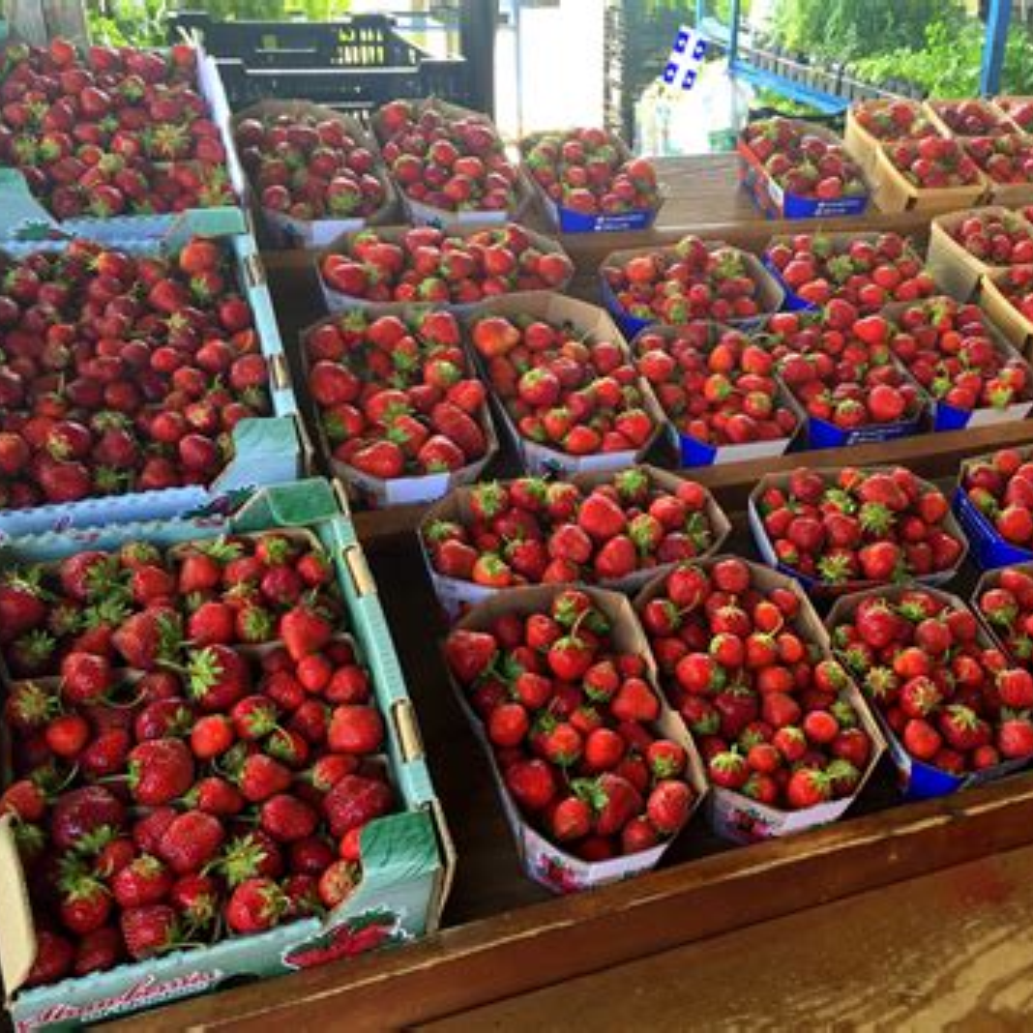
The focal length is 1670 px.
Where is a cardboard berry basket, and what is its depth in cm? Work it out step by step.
Location: (480, 593)
Opposite edges: (425, 558), (723, 515)
Span in the image = √((723 − 425)² + (558 − 515)²) = 301 px
True span ≈ 22.6 cm
Depth = focal length × true span / span in the image = 1670 × 22.6 / 301 = 125.4 cm
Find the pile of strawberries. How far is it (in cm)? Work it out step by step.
Location: (181, 747)
Opposite edges: (152, 956), (216, 544)
Span in the image = √((216 − 152)² + (956 − 544)²) = 417 px
True span ≈ 26.7 cm
Depth = focal length × true span / span in the image = 1670 × 26.7 / 417 = 106.9 cm
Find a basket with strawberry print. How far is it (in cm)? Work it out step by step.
Location: (567, 532)
Opposite edges: (425, 549), (723, 515)
Span in the image = √((723 − 425)² + (549 − 515)²) = 300 px
True span ≈ 23.2 cm
Depth = focal length × true span / span in the image = 1670 × 23.2 / 300 = 129.1 cm
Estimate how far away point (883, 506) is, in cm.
135.3
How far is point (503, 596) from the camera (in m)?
1.214
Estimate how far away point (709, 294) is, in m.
1.630
